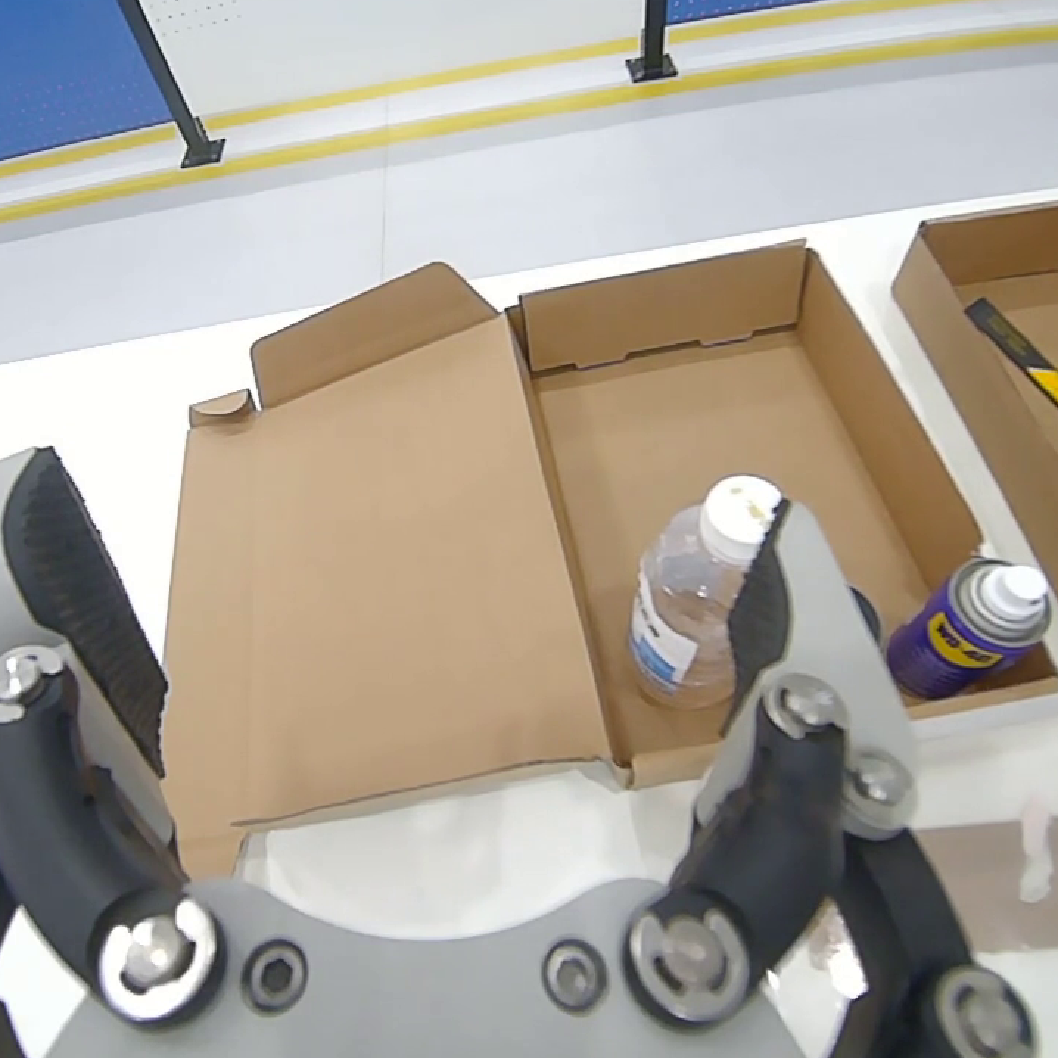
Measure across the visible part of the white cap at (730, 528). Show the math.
True span ~ 3.5 cm
Opposite edges: (717, 561), (751, 476)
Apparent span = sqrt((751 - 717)**2 + (561 - 476)**2) = 92 px
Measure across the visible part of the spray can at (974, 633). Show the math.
True span ~ 4.3 cm
Opposite edges: (936, 591), (1003, 665)
Apparent span = sqrt((1003 - 936)**2 + (665 - 591)**2) = 100 px
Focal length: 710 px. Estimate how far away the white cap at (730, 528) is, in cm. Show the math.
Depth = focal length * true span / apparent span = 710 * 3.5 / 92 = 27.0 cm
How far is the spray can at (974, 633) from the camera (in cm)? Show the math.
Depth = focal length * true span / apparent span = 710 * 4.3 / 100 = 30.5 cm
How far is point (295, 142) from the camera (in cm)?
228.5
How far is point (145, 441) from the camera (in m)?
0.574
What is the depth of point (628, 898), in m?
0.063
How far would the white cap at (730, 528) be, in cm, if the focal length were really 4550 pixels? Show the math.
Depth = focal length * true span / apparent span = 4550 * 3.5 / 92 = 173.1 cm
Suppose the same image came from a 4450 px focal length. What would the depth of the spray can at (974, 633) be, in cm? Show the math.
Depth = focal length * true span / apparent span = 4450 * 4.3 / 100 = 191.3 cm
